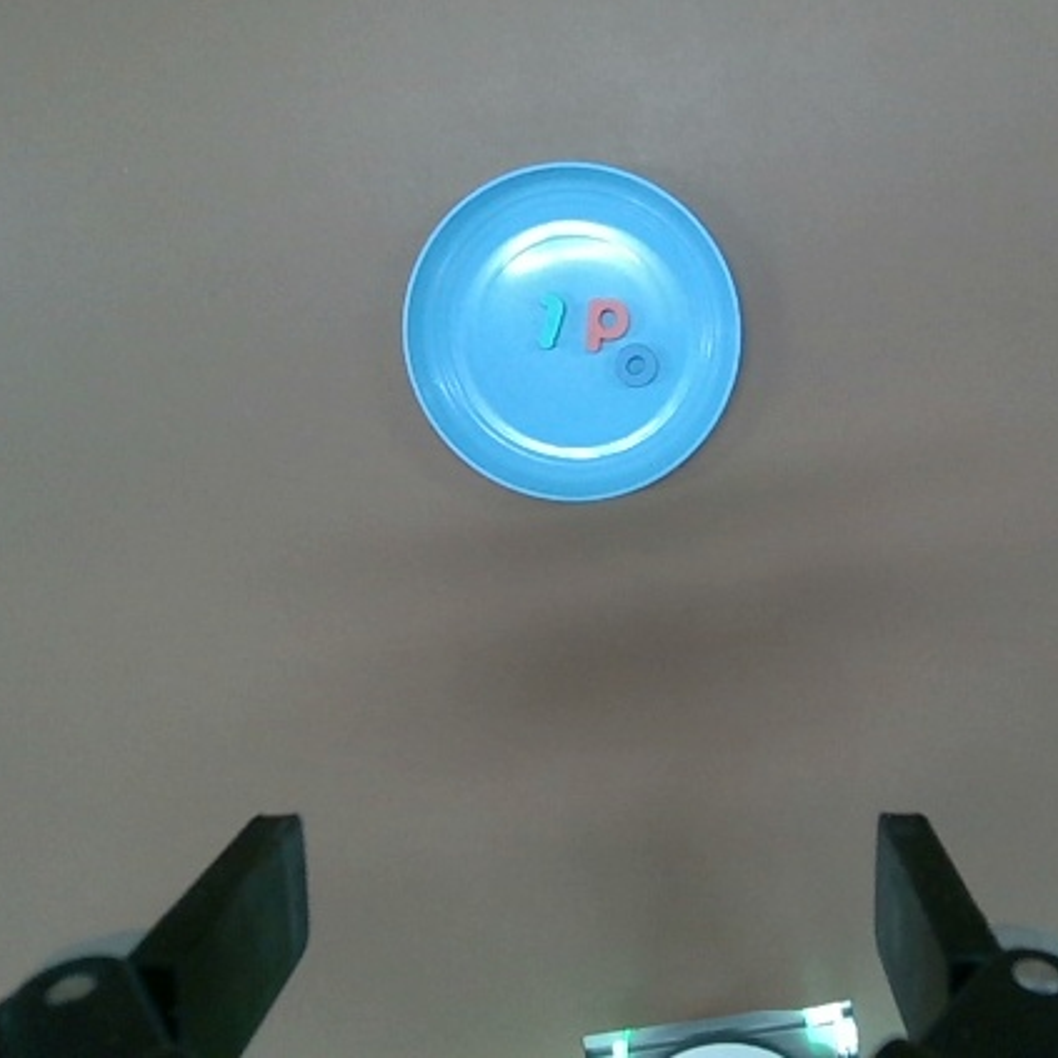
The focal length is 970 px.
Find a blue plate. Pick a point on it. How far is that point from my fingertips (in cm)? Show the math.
Where the fingertips would meet: at (594, 834), depth ≈ 16.4 cm
Blue plate: at (574, 318), depth ≈ 58.3 cm
Forward = object depth - fingertip depth = 58.3 - 16.4 = 41.9 cm
Right of the fingertips ≈ -3.9 cm
Down from the fingertips ≈ -15.2 cm
Distance = sqrt(forward^2 + right^2 + down^2) = sqrt(41.9^2 + (-3.9)^2 + (-15.2)^2) = 44.7 cm
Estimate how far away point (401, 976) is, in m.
0.678
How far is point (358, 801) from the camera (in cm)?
65.1
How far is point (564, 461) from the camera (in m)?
0.596
